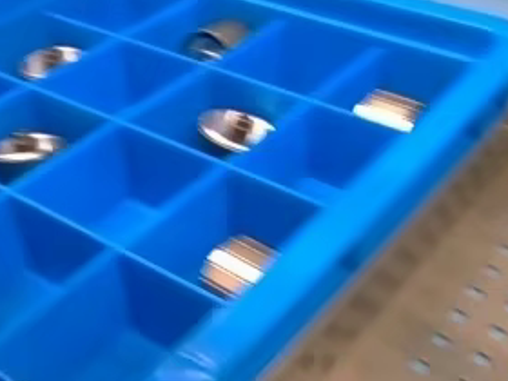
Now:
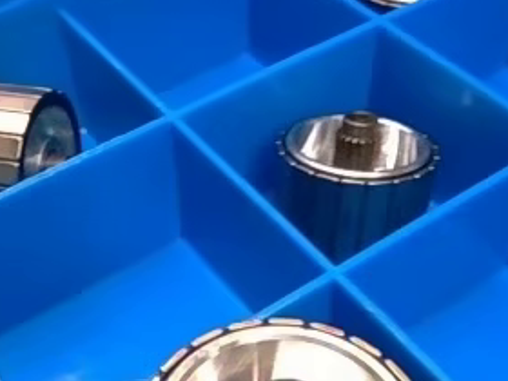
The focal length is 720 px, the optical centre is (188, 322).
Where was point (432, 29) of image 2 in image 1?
[59, 86]
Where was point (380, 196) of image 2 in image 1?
[38, 166]
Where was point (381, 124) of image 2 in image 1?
[37, 134]
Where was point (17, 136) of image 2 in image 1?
out of view
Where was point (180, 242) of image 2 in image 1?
out of view
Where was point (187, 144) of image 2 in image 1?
out of view
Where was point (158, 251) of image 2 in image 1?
out of view
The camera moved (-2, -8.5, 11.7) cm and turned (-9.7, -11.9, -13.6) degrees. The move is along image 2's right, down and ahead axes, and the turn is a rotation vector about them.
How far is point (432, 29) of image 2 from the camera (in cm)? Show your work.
In image 1: (59, 86)
Lens distortion: small
Without the rotation = (59, 86) rotated by (9.7, 11.9, 13.6) degrees = (283, -63)
Disparity in x = 283 - 432 = -149 px
Pixels from centre = 283 - 188 = 95 px
Depth = (focal length × move right - pixels from centre × move ahead) / disparity = (720 × (-2) - 95 × 11.7) / (-149) = (-1440 - 1111.5) / (-149) = -2551.5 / (-149) = 17.1 cm
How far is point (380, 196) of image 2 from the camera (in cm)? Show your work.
In image 1: (38, 166)
Lens distortion: small
Without the rotation = (38, 166) rotated by (9.7, 11.9, 13.6) degrees = (242, 22)
Disparity in y = 22 - 196 = -174 px
Pixels from centre = 22 - 322 = -300 px
Depth = (focal length × move down - pixels from centre × move ahead) / disparity = (720 × (-8.5) - (-300) × 11.7) / (-174) = (-6120 - (-3510)) / (-174) = -2610 / (-174) = 15.0 cm
